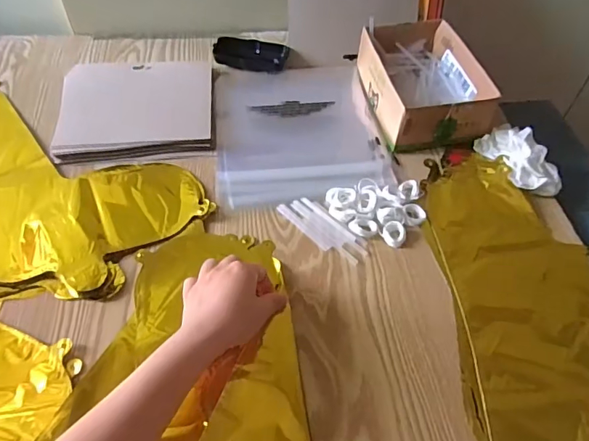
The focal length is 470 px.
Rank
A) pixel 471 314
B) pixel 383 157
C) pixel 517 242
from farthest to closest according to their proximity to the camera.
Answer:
pixel 383 157, pixel 517 242, pixel 471 314

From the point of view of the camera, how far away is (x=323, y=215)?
1.740 ft

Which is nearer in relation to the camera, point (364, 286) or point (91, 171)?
point (364, 286)

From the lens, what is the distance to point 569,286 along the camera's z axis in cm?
47.4

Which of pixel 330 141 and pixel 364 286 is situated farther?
pixel 330 141

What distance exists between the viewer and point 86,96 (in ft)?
2.080

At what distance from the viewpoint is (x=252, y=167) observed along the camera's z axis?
1.915ft

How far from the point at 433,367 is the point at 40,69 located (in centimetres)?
68.2

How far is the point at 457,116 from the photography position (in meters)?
0.592

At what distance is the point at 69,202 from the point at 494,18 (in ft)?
2.826

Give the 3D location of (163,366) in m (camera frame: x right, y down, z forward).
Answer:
(-0.094, 0.104, 0.330)

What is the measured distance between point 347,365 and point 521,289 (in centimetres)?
19.9

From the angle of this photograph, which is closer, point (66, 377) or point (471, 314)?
point (66, 377)

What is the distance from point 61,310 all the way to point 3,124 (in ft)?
1.027

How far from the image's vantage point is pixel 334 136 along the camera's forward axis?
61.8 centimetres

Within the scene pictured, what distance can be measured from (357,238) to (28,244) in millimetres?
353

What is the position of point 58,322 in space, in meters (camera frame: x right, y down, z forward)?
(-0.229, 0.099, 0.448)

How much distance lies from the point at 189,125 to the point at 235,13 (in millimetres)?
354

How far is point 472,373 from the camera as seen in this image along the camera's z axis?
425 millimetres

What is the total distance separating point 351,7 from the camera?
701mm

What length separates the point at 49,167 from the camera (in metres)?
0.569

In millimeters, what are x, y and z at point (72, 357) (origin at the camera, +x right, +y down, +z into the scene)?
(-203, 125, 422)

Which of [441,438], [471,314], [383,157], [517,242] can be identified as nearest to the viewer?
[441,438]
